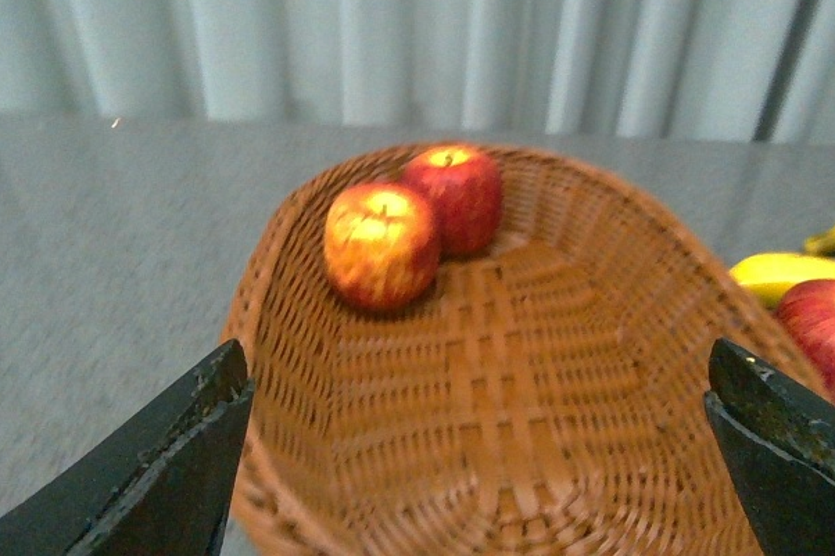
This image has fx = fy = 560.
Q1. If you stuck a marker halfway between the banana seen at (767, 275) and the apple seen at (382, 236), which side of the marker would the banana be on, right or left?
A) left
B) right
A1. B) right

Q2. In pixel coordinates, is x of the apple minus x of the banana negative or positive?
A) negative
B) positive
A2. A) negative

